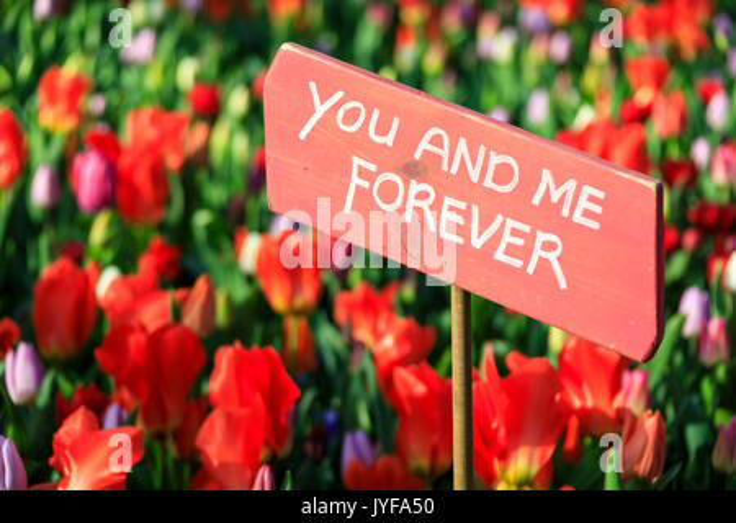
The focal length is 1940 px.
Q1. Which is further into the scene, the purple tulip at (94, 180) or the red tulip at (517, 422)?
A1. The purple tulip

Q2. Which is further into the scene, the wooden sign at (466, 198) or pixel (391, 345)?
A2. Pixel (391, 345)

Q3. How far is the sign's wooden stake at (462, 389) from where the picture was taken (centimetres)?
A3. 122.4 cm

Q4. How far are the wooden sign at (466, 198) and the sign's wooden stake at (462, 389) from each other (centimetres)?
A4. 13.0 cm

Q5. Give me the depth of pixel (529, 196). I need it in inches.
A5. 45.2 in

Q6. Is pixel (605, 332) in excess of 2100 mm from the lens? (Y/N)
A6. N

